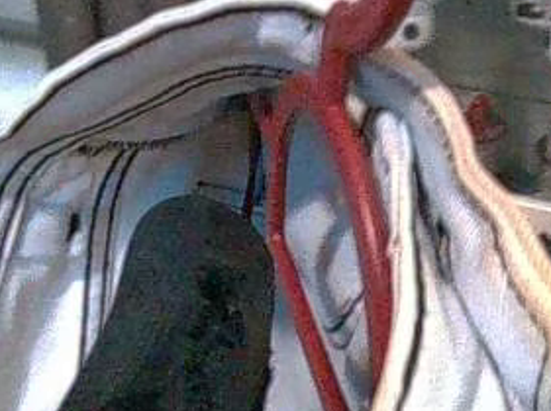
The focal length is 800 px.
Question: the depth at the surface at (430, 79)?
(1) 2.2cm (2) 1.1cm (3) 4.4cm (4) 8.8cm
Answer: 4

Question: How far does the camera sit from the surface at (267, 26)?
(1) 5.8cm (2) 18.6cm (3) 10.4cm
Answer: 3

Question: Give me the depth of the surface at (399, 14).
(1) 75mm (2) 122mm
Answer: 1

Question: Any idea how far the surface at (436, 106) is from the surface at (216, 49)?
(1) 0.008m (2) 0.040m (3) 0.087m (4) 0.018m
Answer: 2

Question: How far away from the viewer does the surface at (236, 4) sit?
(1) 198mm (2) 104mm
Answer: 2

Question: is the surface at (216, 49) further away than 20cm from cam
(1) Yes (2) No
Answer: 2

